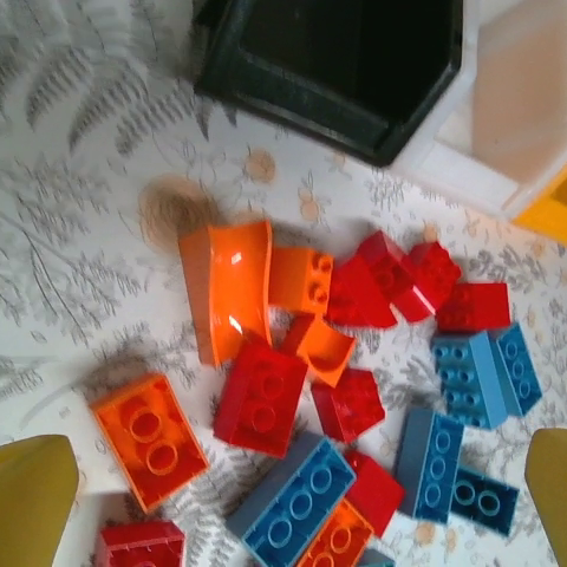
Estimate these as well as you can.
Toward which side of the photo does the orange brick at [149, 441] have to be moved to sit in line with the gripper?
Right.

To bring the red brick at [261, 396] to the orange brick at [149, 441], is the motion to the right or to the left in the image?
Left.

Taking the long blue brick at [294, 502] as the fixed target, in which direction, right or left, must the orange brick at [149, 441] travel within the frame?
Right.

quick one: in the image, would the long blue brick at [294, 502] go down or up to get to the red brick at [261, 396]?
Up.

